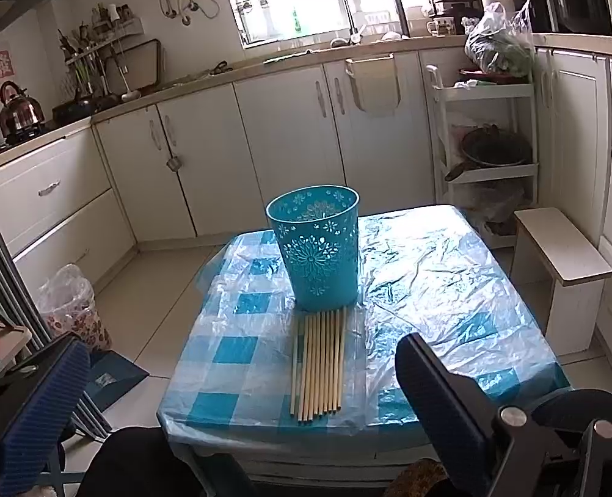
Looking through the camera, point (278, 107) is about 1.41 metres away.
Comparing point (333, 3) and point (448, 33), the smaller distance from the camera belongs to point (448, 33).
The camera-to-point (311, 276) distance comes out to 0.53 metres.
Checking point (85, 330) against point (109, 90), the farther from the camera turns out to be point (109, 90).
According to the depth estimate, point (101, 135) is 1.54 metres from the camera.
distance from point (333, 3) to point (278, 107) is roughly 0.80 metres
